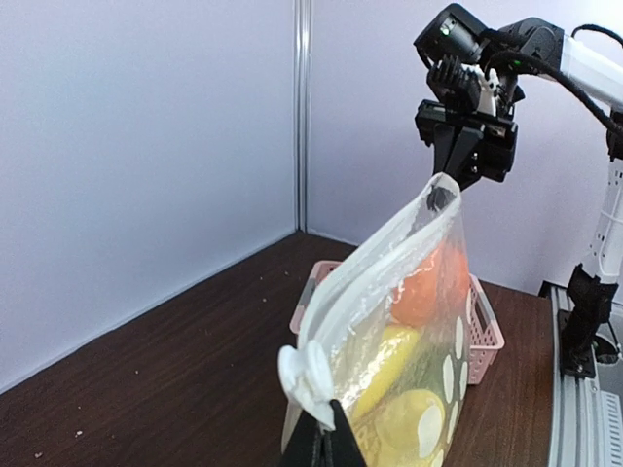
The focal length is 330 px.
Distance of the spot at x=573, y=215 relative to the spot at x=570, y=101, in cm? Approximately 25.5 cm.
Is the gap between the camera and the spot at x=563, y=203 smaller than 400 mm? Nope.
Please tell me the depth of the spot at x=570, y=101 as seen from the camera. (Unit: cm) Approximately 51.3 cm.
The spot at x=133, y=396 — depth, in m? Approximately 0.385 m.
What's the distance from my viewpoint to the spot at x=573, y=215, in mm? Approximately 589 mm.
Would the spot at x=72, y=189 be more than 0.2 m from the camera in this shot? Yep.
